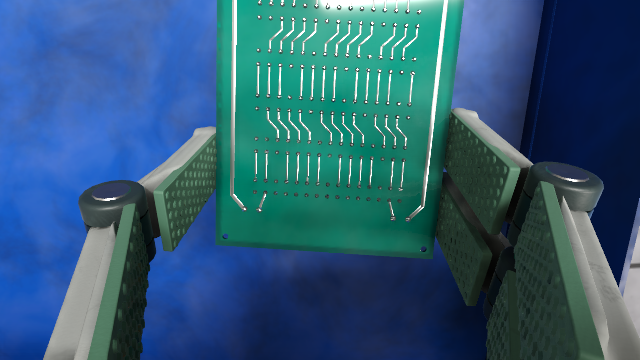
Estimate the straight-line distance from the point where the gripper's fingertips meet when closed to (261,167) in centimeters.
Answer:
3.3

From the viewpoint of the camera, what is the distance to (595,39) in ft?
0.691

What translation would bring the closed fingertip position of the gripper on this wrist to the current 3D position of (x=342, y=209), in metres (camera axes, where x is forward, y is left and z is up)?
(0.006, -0.007, -0.018)

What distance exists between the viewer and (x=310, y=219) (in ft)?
0.600

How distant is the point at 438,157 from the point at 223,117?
104 millimetres

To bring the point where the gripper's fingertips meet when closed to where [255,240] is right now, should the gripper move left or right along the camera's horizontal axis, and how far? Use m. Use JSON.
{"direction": "left", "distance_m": 0.037}

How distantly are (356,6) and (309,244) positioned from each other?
11.4 cm

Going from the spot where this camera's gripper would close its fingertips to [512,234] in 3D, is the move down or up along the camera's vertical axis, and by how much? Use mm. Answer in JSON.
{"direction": "down", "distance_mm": 22}

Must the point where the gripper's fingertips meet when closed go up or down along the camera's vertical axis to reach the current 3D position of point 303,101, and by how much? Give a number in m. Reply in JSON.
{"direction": "up", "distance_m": 0.033}

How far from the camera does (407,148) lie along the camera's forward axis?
0.175 metres

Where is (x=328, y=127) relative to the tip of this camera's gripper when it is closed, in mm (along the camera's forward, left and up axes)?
(-1, 0, 21)

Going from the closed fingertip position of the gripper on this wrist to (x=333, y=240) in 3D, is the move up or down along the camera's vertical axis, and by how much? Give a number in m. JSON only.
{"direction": "down", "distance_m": 0.034}

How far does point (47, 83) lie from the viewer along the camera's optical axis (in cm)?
28.4

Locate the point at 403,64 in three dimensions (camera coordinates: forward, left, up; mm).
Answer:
(168, -38, 53)

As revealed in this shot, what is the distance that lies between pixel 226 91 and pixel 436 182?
4.30 inches

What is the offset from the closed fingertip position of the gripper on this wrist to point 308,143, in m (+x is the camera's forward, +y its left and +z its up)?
(0.000, 0.010, 0.014)

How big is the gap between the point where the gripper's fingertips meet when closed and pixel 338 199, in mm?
15

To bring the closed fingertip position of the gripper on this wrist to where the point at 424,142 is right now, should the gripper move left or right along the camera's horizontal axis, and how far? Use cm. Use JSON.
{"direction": "right", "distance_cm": 4.5}

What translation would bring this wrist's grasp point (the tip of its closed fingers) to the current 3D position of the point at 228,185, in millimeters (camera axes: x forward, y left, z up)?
(5, 49, -6)

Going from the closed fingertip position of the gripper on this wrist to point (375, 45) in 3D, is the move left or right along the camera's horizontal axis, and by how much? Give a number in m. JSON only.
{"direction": "right", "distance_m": 0.021}
